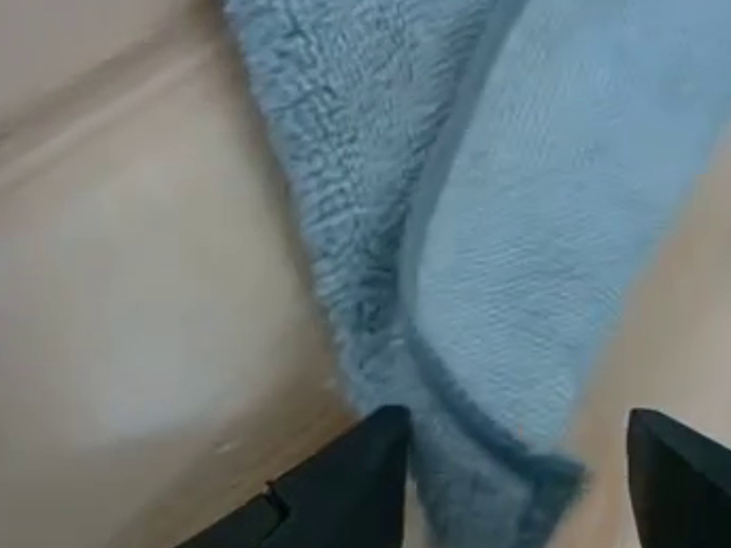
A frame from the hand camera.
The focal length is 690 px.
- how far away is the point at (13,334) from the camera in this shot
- Around 11.2 centimeters
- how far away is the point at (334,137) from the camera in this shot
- Around 12.8 centimeters
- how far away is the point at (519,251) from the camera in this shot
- Around 14.6 centimeters
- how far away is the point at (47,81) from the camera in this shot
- Around 11.9 centimeters
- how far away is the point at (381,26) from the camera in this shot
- Around 13.7 centimeters
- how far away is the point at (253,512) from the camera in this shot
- Around 7.0 centimeters
